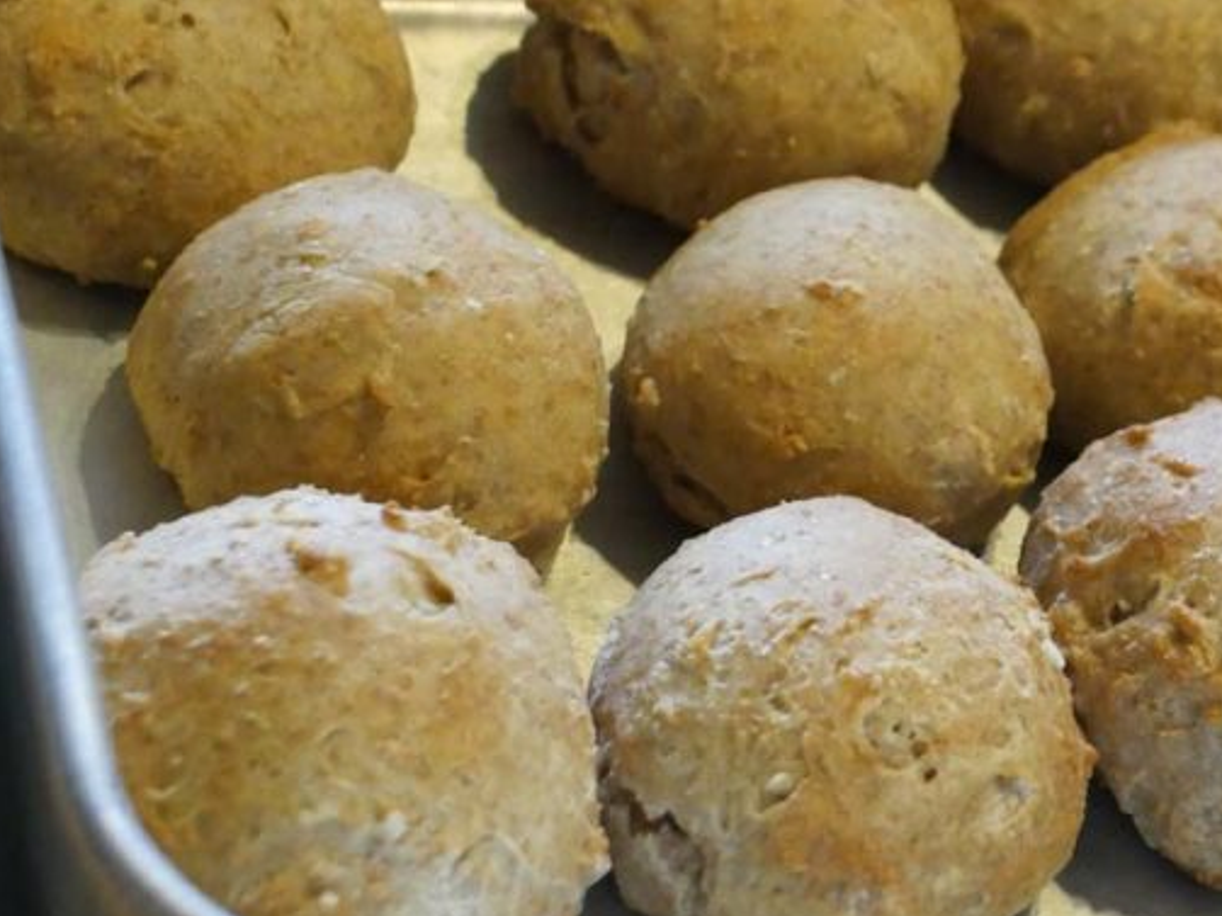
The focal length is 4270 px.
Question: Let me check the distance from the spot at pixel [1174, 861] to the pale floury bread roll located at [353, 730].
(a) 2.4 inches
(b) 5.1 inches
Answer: b

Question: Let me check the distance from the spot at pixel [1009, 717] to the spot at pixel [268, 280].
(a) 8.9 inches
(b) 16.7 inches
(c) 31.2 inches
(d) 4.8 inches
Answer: d

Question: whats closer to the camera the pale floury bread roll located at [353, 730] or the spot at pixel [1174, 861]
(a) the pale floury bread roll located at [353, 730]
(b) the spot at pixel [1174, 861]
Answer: a

